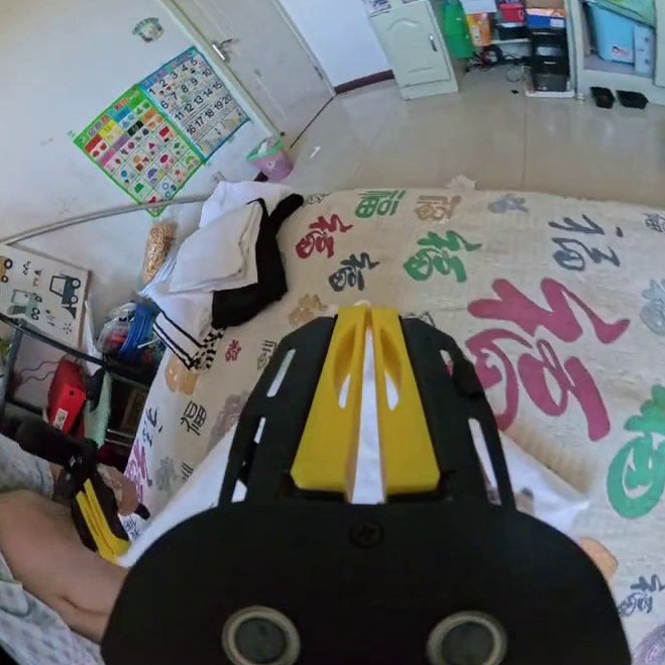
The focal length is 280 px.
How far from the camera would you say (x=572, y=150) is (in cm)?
81.7

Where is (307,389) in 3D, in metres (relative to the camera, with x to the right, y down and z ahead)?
(-0.008, 0.017, 0.083)

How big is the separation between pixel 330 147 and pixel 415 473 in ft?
7.42

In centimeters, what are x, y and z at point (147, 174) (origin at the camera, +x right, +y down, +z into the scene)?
(-121.9, -97.0, 144.3)

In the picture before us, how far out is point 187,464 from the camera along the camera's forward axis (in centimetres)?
55.3

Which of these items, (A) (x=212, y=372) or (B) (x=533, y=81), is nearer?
(A) (x=212, y=372)

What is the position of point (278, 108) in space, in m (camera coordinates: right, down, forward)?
(-0.539, -1.911, 1.977)

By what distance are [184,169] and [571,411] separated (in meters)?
2.24

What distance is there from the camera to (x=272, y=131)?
6.497 feet

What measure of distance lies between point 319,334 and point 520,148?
1.53 meters

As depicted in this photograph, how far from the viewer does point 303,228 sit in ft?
2.11

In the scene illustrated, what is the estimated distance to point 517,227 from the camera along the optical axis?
37.8 cm

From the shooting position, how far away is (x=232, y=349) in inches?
23.76

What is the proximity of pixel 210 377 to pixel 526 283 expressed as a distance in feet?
2.11

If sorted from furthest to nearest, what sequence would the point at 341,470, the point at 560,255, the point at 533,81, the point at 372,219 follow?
the point at 533,81
the point at 372,219
the point at 560,255
the point at 341,470

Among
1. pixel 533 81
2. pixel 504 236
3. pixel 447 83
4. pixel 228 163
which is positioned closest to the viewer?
pixel 504 236

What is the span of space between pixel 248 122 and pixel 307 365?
98.40 inches

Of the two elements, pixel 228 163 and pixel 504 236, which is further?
pixel 228 163

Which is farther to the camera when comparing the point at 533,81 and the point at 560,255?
the point at 533,81

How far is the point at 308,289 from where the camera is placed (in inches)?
21.59

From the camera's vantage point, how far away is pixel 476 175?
1.06 metres

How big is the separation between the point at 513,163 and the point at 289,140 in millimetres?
1980

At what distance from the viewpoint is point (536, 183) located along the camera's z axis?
34.60 inches
